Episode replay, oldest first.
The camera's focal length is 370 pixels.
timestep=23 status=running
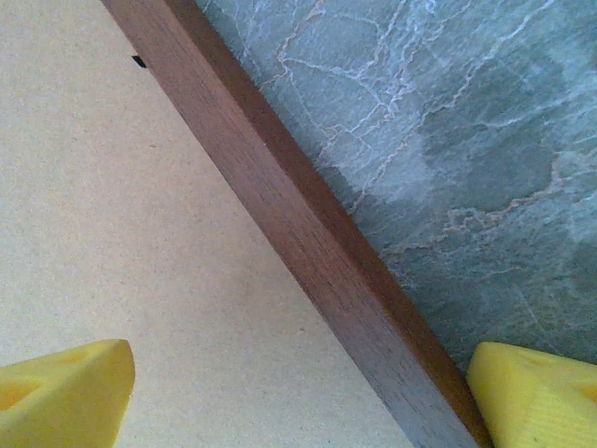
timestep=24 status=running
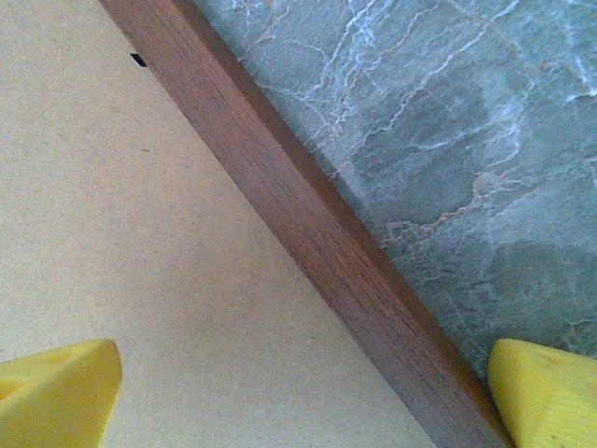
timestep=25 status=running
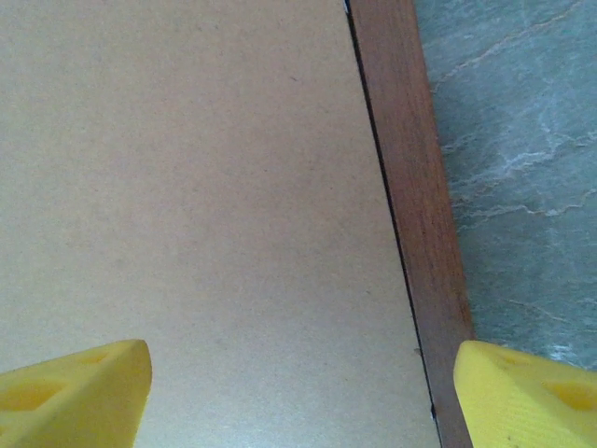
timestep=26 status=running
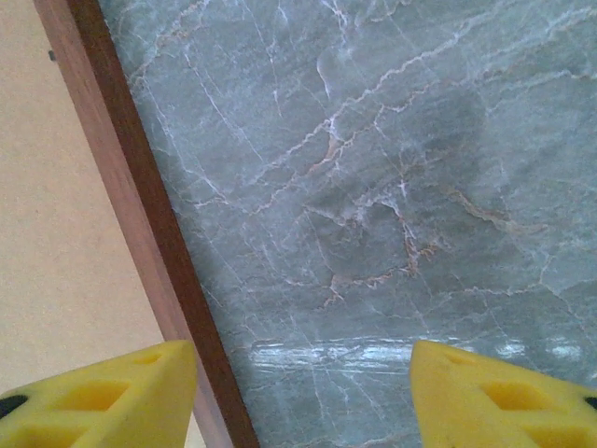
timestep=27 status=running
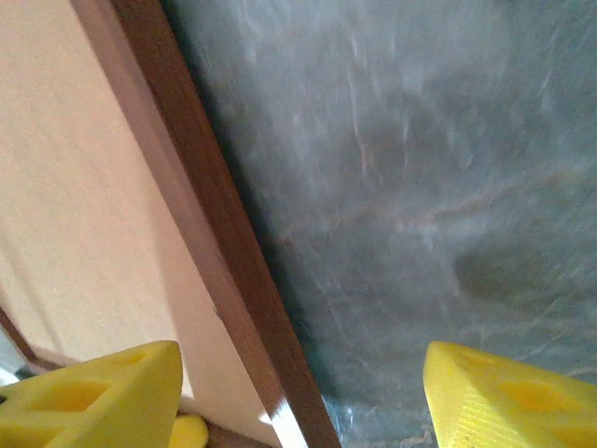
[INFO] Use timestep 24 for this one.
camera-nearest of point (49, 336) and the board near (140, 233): The board near (140, 233)
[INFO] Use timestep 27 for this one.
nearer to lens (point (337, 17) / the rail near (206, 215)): Point (337, 17)
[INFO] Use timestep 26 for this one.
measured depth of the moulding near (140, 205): 14.3 cm
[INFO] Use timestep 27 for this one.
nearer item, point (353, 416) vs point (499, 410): Point (499, 410)
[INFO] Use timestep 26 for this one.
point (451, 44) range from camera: 10.8 cm
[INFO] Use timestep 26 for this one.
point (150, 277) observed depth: 15.0 cm
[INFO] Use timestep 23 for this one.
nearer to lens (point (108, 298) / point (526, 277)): Point (526, 277)
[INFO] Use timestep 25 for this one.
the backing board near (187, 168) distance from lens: 14.0 cm
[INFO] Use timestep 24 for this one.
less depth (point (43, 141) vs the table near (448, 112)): The table near (448, 112)
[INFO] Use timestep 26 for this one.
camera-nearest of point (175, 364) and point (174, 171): Point (175, 364)
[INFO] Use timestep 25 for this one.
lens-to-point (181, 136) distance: 13.7 cm
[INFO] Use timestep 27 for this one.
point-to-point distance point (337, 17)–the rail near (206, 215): 6.2 cm
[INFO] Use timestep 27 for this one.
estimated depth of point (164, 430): 8.2 cm
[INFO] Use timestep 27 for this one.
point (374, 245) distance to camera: 10.7 cm
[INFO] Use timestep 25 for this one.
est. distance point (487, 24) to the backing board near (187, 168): 10.8 cm
